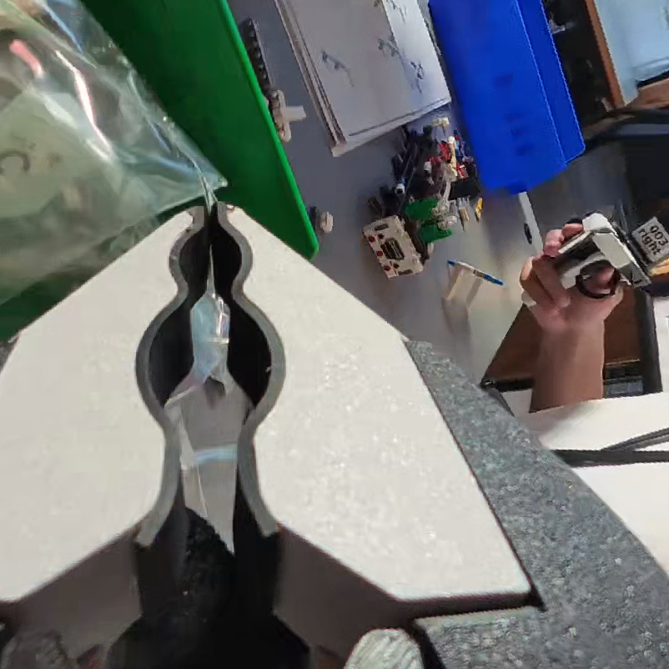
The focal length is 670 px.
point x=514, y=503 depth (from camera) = 3.1 inches
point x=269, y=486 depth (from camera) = 3.0 inches
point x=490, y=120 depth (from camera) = 36.1 inches
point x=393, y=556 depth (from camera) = 2.8 inches
